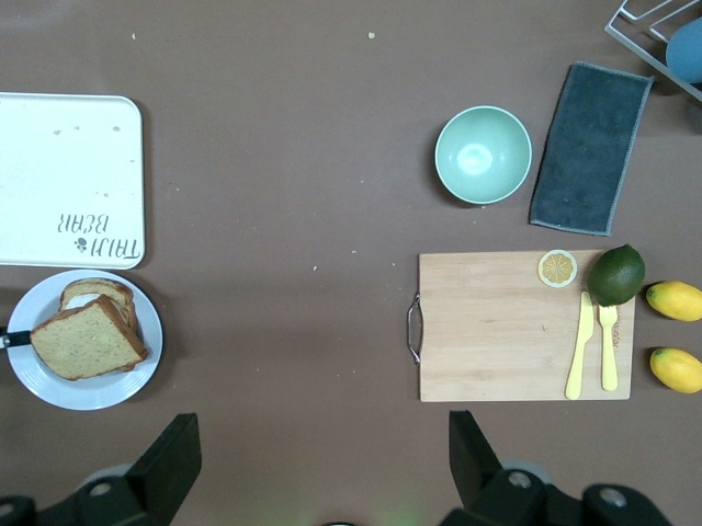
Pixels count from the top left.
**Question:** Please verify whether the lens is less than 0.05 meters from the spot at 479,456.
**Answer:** no

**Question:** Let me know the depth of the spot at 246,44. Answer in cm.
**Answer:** roughly 62.9 centimeters

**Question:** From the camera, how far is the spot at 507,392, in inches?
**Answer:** roughly 26.1 inches

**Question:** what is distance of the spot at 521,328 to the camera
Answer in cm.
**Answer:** roughly 65.1 centimeters

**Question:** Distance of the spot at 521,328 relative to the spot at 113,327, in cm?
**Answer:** roughly 60.4 centimeters

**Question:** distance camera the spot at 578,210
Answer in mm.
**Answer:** roughly 633 millimeters

